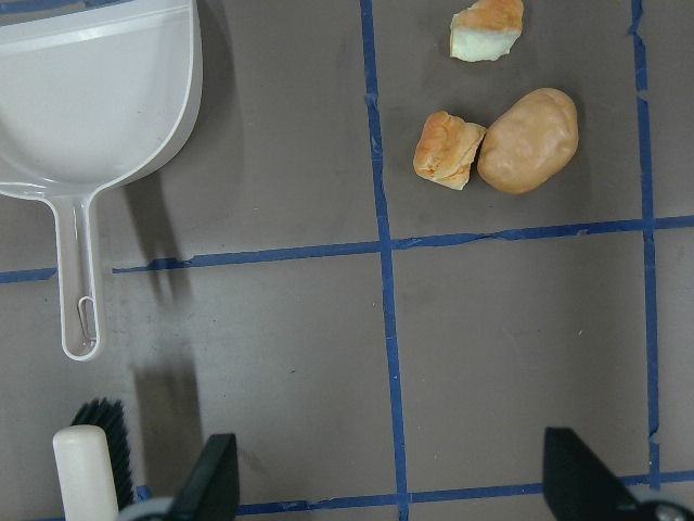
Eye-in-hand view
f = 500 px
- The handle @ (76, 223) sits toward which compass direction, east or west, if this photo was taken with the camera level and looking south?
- east
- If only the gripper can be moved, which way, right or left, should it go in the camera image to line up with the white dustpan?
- left
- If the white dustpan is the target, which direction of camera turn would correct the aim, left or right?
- left
